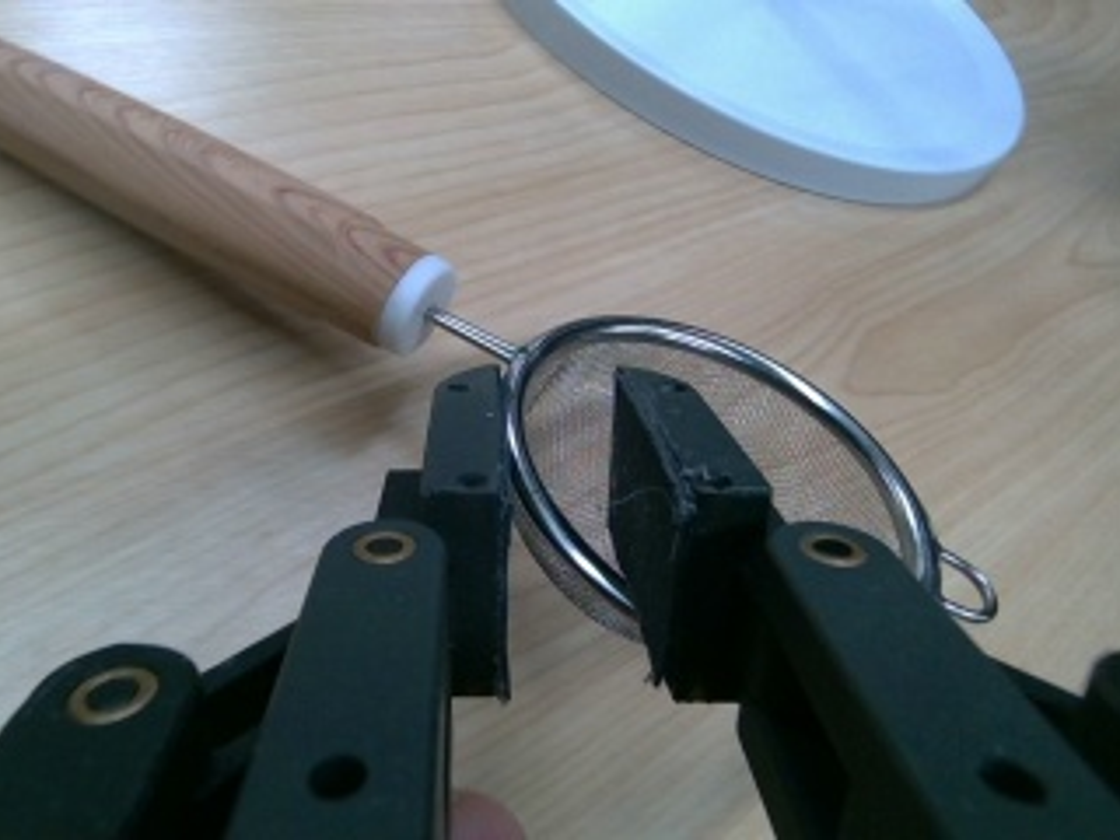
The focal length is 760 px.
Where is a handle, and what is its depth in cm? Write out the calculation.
Location: (295, 250)
Endpoints: (113, 213), (163, 113)
Size in pixels = √((163 - 113)² + (213 - 113)²) = 112 px
Actual size ≈ 1.9 cm
Distance = focal length · actual size / size in pixels = 760 · 1.9 / 112 = 12.9 cm
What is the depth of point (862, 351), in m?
0.185
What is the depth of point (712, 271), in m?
0.185
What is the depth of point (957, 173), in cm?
22.8
